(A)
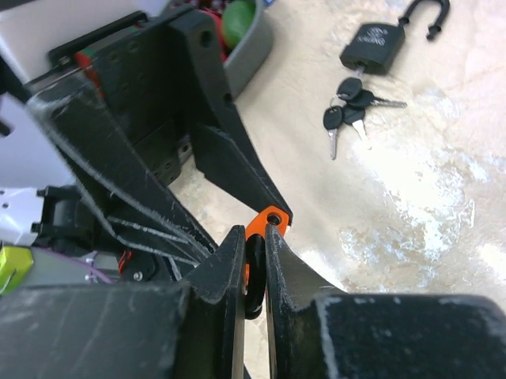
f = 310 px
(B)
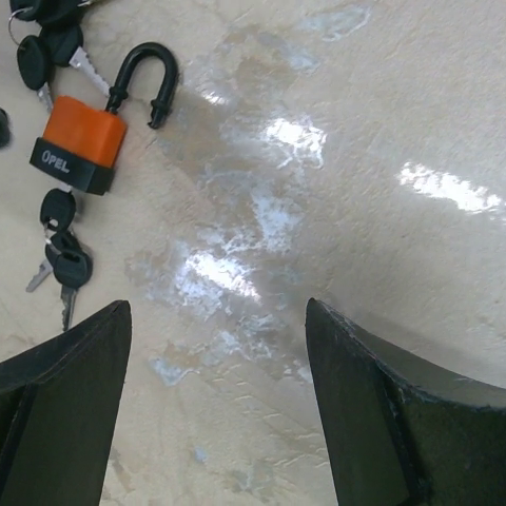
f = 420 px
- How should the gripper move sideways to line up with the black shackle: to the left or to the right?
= left
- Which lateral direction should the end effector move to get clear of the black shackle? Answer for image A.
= left
